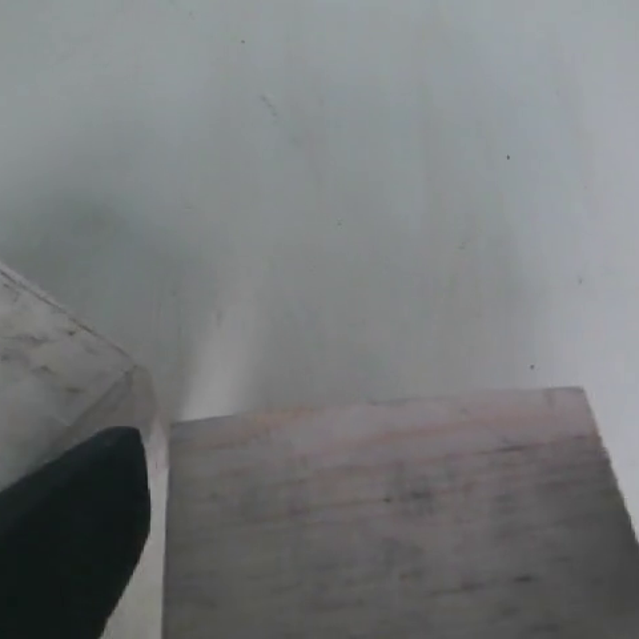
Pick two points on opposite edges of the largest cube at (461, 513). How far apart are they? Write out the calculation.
Physical size ~ 7.7 cm
Edge pixels: (171, 513), (626, 513)
Size in pixels = 626 - 171 = 455 px
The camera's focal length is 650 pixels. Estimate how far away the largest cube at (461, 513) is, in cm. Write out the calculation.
Depth = focal length * physical size / size in pixels = 650 * 7.7 / 455 = 11.0 cm
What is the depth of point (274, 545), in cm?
10.6
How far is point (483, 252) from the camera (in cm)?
25.7
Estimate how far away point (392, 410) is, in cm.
12.2
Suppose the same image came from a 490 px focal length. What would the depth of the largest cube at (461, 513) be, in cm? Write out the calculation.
Depth = focal length * physical size / size in pixels = 490 * 7.7 / 455 = 8.3 cm
